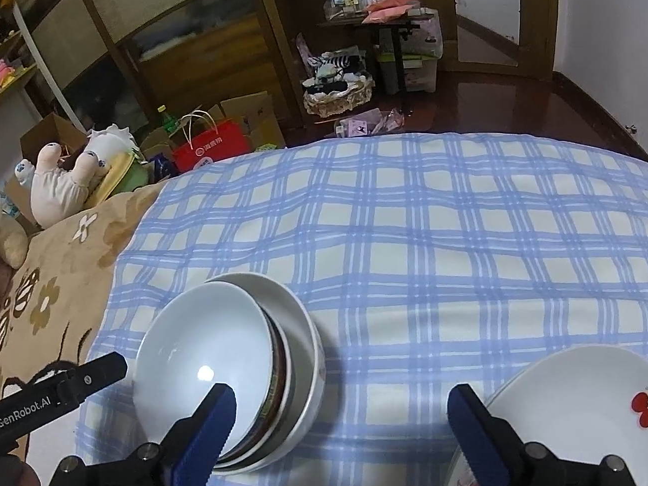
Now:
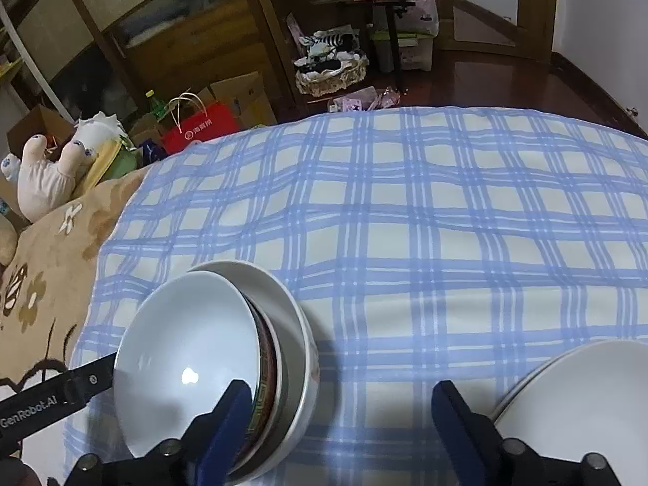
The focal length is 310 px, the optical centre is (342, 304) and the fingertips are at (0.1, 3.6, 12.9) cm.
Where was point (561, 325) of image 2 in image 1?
[544, 334]
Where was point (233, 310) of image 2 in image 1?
[249, 319]
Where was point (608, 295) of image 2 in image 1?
[589, 306]
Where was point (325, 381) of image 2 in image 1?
[330, 383]
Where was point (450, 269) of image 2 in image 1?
[444, 284]
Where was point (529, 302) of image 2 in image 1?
[514, 313]
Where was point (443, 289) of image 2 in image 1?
[437, 302]
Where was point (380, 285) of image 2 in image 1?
[381, 297]
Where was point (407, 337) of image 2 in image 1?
[405, 344]
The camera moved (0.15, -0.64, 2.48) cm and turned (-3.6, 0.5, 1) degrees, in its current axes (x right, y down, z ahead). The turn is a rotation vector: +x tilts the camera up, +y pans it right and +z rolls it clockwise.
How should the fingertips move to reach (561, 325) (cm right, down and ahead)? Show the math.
Same point in image 1: (544, 334)
Lens distortion: too large to triangulate
Depth by eye ≈ 16.1 cm
Right of the camera ≈ 14.0 cm
Down from the camera ≈ 1.3 cm
From the fingertips = (right, down, depth) − fingertips = (14.0, 1.3, 16.1) − (0.1, 3.6, 12.9) = (13.9, -2.3, 3.2) cm
Is that point where the fingertips would close? no
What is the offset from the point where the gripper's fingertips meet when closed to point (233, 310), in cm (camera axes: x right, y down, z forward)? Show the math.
Same point in image 1: (249, 319)
Lens distortion: too large to triangulate
Depth by eye ≈ 17.3 cm
Right of the camera ≈ -6.4 cm
Down from the camera ≈ 0.3 cm
From the fingertips = (right, down, depth) − fingertips = (-6.4, 0.3, 17.3) − (0.1, 3.6, 12.9) = (-6.5, -3.3, 4.4) cm
Is that point where the fingertips would close? no
